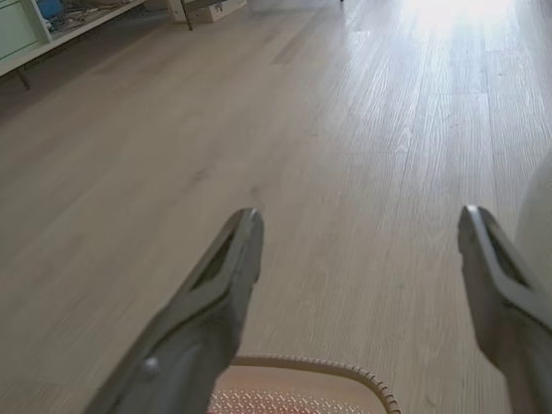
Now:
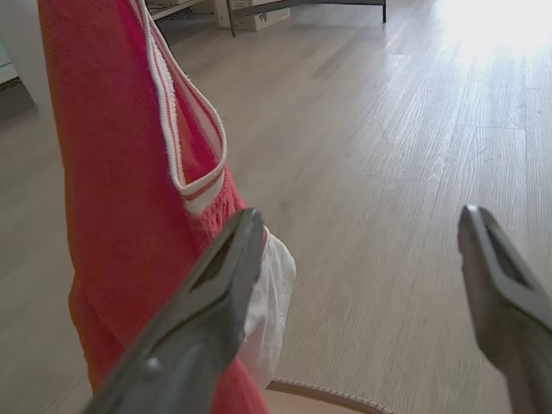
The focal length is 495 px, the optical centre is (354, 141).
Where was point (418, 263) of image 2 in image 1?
[391, 231]
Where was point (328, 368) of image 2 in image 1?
[311, 342]
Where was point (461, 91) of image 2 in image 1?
[423, 60]
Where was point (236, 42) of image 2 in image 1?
[193, 35]
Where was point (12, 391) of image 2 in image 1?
out of view
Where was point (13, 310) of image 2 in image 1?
out of view
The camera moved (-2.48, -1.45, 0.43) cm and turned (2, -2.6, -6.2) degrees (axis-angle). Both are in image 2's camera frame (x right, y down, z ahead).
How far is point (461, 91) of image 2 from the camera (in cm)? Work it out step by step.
Match in image 1: (423, 60)
Lens distortion: small
With the camera's turn undone = (423, 60) rotated by (-2, 2.6, 6.2) degrees = (453, 86)
Shift in x = 453 - 461 = -8 px, too small to triangulate
Depth by eye ≈ 158.5 cm
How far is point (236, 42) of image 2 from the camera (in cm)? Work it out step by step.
Match in image 1: (193, 35)
Lens distortion: small
With the camera's turn undone = (193, 35) rotated by (-2, 2.6, 6.2) degrees = (230, 39)
Shift in x = 230 - 236 = -6 px, too small to triangulate
Depth by eye ≈ 229.0 cm
